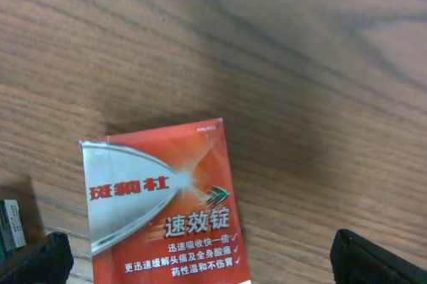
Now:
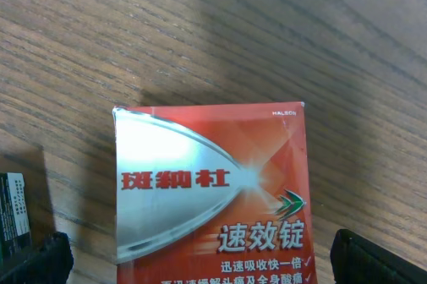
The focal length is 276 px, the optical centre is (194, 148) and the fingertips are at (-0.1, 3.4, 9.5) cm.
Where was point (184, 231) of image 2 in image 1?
[138, 225]
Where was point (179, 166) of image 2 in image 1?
[130, 177]
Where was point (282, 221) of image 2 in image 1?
[211, 209]
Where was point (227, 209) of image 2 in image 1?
[168, 205]
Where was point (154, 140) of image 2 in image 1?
[110, 161]
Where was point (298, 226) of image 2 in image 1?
[223, 211]
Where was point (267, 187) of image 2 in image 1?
[198, 185]
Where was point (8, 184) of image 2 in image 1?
[6, 208]
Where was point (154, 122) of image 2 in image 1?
[109, 148]
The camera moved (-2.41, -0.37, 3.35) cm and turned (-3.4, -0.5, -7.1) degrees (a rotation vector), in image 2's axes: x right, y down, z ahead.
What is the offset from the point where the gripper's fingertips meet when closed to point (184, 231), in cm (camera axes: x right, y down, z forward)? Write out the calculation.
Match in image 1: (138, 225)
Lens distortion: small
With the camera's turn undone = (138, 225) rotated by (3.4, 0.5, 7.1) degrees = (133, 200)
Shift in x = 133 - 184 = -51 px
Pixels from centre = 133 - 194 = -61 px
Depth = (focal length * move right - pixels from centre * move ahead) / shift = (276 * (-2.41) - (-61) * 3.35) / (-51) = (-665.16 - (-204.35)) / (-51) = -460.81 / (-51) = 9.0 cm
Right of the camera = (x - centre x) * depth / focal length = (184 - 194) * 9.0 / 276 = -0.3 cm
Down from the camera = (y - centre y) * depth / focal length = (231 - 148) * 9.0 / 276 = 2.7 cm
Offset = (right, down, depth) - fingertips = (-0.3, 2.7, 9.0) - (-0.1, 3.4, 9.5) = (-0.2, -0.7, -0.5) cm
Between the fingers? yes
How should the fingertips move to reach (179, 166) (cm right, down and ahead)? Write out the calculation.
Match in image 1: (130, 177)
Lens distortion: small
With the camera's turn undone = (130, 177) rotated by (3.4, 0.5, 7.1) degrees = (131, 153)
Shift in x = 131 - 179 = -48 px
Pixels from centre = 131 - 194 = -63 px
Depth = (focal length * move right - pixels from centre * move ahead) / shift = (276 * (-2.41) - (-63) * 3.35) / (-48) = (-665.16 - (-211.05)) / (-48) = -454.11 / (-48) = 9.5 cm
Right of the camera = (x - centre x) * depth / focal length = (179 - 194) * 9.5 / 276 = -0.5 cm
Down from the camera = (y - centre y) * depth / focal length = (166 - 148) * 9.5 / 276 = 0.6 cm
Offset = (right, down, depth) - fingertips = (-0.5, 0.6, 9.5) - (-0.1, 3.4, 9.5) = (-0.4, -2.8, 0.0) cm
Between the fingers? no
